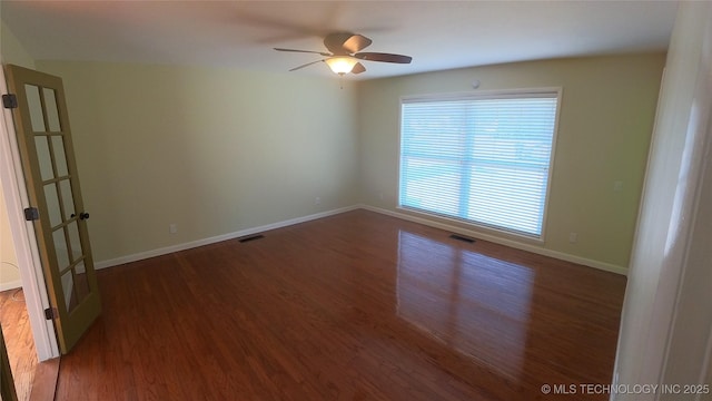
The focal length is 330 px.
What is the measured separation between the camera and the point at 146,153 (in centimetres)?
425

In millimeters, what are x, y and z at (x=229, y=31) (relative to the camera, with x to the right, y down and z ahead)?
(-1069, -1427, 2785)

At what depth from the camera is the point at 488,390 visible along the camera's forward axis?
2.21 metres

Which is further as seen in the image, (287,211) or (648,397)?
(287,211)

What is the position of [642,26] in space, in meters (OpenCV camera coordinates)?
(2.22, -1.35, 2.55)

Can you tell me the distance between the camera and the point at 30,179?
7.48 feet

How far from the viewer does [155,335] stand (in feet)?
9.13

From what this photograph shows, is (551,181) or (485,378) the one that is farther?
(551,181)

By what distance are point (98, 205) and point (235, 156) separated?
1.79 metres

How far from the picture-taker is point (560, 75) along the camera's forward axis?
13.1 ft

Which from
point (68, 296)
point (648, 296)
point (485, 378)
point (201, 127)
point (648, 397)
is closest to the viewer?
point (648, 397)

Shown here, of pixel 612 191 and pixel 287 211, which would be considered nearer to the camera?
pixel 612 191

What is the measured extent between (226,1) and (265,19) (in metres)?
0.39

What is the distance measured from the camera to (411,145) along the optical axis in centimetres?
589

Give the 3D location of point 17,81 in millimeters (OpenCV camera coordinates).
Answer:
(-2269, -794, 2203)

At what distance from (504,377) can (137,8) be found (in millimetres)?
3562

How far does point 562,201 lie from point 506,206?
2.34ft

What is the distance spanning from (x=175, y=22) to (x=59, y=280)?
2.16m

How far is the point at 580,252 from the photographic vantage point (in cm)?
418

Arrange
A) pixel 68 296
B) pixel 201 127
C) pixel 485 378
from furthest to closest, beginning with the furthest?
1. pixel 201 127
2. pixel 68 296
3. pixel 485 378

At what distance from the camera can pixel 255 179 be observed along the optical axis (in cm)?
528

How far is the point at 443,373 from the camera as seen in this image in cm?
235

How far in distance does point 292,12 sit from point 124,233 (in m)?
3.58
